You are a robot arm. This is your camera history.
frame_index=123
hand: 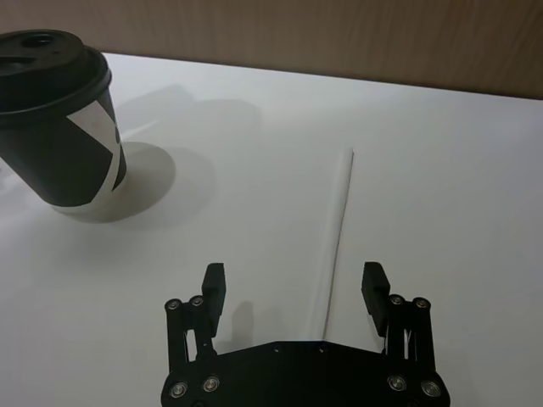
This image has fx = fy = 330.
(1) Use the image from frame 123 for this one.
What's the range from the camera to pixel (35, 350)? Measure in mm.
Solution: 190
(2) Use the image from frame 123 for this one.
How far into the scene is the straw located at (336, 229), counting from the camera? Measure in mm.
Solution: 257
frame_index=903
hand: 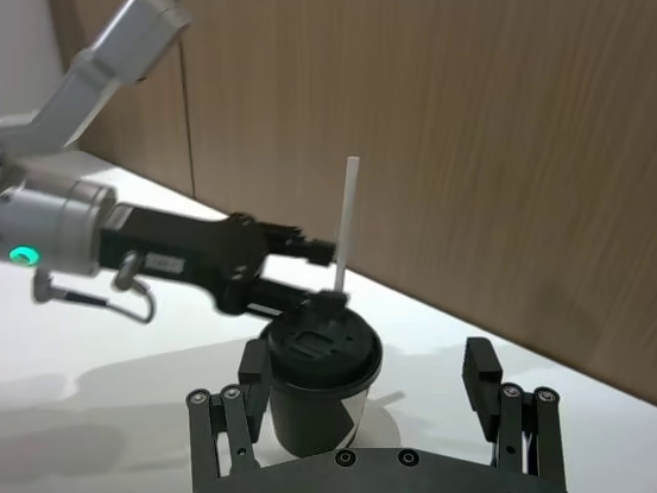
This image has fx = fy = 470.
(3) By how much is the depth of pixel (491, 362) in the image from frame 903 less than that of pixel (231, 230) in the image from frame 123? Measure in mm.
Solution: 93
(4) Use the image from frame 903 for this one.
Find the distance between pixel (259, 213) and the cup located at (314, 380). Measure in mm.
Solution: 442
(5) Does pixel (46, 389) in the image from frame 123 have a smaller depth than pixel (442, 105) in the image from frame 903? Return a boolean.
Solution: true
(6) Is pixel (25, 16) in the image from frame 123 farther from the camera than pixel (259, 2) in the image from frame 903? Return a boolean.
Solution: false
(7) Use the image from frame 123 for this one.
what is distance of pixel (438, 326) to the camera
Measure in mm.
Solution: 212
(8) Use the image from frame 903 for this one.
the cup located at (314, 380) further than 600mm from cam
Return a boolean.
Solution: false
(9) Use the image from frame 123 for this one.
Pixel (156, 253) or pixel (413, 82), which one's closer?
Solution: pixel (156, 253)
